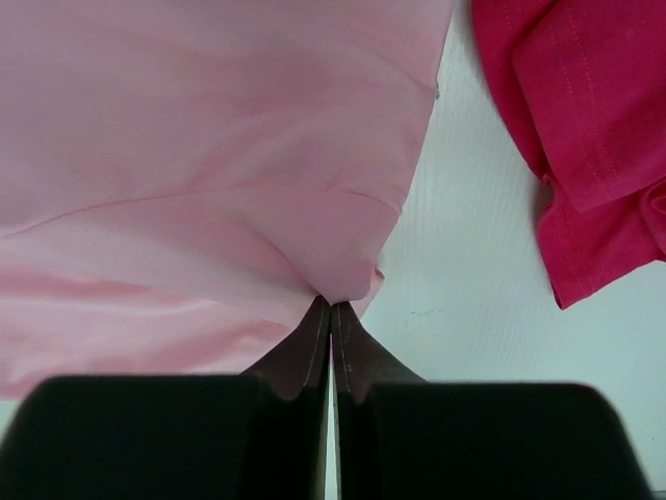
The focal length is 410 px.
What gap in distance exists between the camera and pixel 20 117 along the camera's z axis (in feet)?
0.618

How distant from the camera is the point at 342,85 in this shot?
0.186 metres

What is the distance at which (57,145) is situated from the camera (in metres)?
0.197

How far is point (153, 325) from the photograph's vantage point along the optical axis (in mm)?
266

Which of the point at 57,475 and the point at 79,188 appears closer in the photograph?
the point at 57,475

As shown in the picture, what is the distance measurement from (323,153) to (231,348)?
15.4cm

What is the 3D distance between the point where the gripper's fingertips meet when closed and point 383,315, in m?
0.132

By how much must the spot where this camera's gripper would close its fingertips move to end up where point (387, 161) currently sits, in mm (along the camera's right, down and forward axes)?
(29, -65, 58)

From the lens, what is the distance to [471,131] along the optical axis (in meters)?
0.206

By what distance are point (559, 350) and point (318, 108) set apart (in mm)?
248

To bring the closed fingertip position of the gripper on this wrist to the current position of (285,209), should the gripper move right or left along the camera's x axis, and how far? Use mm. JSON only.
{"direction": "left", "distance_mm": 23}

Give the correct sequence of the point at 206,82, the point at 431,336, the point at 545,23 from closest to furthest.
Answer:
the point at 545,23, the point at 206,82, the point at 431,336

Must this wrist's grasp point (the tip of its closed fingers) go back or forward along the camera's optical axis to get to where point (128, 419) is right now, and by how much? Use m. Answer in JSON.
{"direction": "back", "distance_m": 0.118}

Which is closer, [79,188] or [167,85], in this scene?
[167,85]

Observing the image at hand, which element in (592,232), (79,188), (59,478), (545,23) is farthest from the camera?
(592,232)

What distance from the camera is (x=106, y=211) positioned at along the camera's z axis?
0.216m

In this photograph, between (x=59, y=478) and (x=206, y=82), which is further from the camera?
(x=206, y=82)

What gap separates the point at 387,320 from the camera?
27.7 centimetres

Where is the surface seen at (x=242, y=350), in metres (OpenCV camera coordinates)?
(-0.063, 0.066, 0.281)

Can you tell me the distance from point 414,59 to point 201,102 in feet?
0.328

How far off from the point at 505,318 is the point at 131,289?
0.806 ft

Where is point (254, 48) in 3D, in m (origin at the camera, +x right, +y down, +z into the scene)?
(-0.035, -0.090, 0.175)

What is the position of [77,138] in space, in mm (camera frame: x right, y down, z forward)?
(-125, -57, 196)

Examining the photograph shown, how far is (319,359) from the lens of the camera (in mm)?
88

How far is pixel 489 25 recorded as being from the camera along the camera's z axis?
16.6cm

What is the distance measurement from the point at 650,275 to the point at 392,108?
20.9 centimetres
